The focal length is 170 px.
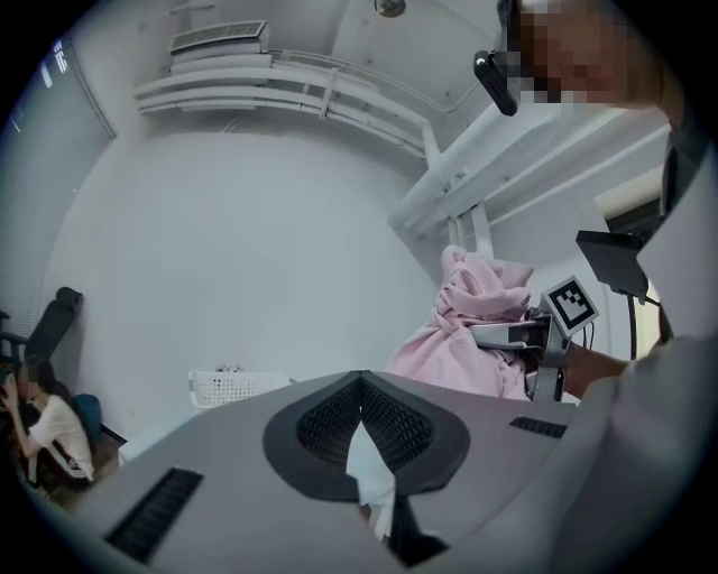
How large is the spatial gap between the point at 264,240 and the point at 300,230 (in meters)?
0.222

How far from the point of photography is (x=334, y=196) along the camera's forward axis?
1.104 meters

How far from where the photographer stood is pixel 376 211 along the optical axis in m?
1.198

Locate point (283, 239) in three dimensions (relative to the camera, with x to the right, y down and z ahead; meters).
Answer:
(-0.441, -0.296, 0.933)

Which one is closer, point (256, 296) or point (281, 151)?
point (256, 296)

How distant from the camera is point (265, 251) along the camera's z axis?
88.6cm

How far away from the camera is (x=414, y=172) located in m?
1.452

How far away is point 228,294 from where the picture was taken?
78.0cm

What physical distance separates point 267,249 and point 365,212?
2.335ft

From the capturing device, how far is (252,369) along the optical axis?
29.63 inches

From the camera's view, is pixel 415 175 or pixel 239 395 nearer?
pixel 239 395

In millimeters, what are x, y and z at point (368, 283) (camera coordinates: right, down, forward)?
(68, -39, 1068)

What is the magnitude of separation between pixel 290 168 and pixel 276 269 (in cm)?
77.9

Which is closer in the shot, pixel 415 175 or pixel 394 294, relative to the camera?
pixel 394 294

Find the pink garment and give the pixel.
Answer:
(468, 340)

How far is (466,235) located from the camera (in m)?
0.925

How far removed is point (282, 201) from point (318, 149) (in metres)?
0.621

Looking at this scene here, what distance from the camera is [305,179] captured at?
1.052 m
